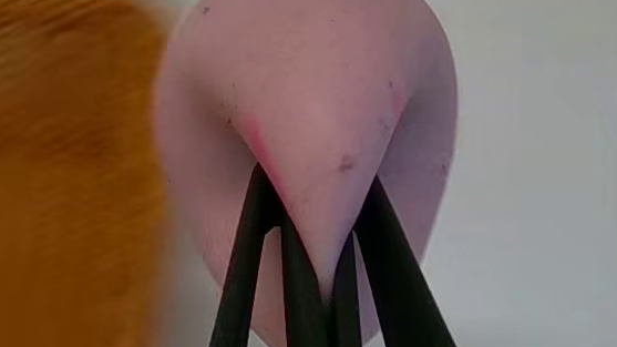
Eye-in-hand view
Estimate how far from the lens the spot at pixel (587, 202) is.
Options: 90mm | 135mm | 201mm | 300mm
300mm
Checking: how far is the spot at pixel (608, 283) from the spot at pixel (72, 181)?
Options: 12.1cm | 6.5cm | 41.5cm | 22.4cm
22.4cm
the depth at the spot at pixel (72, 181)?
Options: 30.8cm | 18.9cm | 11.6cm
30.8cm
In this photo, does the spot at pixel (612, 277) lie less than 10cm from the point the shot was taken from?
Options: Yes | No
No
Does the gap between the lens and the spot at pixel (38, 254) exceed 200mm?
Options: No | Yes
Yes
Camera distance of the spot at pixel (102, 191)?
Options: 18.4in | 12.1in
12.1in
